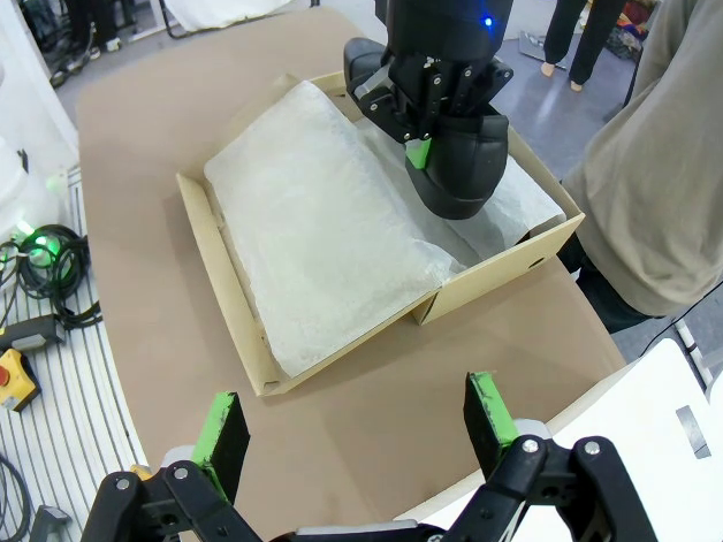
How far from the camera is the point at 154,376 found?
1.477 feet

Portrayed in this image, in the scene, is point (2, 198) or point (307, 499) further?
point (2, 198)

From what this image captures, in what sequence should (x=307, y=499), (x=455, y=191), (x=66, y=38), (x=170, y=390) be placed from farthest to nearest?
(x=66, y=38) → (x=170, y=390) → (x=307, y=499) → (x=455, y=191)

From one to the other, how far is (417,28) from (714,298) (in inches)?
82.30

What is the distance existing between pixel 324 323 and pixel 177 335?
0.19 metres

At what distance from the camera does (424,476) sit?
41.5 cm

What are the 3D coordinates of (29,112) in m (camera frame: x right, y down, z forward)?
(-1.436, -0.698, 1.300)

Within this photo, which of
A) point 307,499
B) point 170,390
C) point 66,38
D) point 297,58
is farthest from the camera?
point 66,38

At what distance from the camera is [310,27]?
0.79 metres

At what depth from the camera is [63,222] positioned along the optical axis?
2.237ft

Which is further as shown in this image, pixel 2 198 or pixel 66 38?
pixel 66 38

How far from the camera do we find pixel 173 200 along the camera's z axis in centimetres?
56.7

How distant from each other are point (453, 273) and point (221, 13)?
2634mm

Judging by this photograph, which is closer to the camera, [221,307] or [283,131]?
[221,307]

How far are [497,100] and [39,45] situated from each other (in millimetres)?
3294

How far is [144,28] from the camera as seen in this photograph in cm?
231.1

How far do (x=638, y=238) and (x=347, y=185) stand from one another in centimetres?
52.1

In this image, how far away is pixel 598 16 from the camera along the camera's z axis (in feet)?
5.73

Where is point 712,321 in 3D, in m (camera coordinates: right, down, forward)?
(1.600, 0.221, 1.412)

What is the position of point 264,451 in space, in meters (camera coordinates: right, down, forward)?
(-0.107, 0.198, 0.421)

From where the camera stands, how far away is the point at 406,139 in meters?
0.30

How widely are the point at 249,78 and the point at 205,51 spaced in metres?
0.16

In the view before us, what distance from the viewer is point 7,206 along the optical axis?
0.55 meters
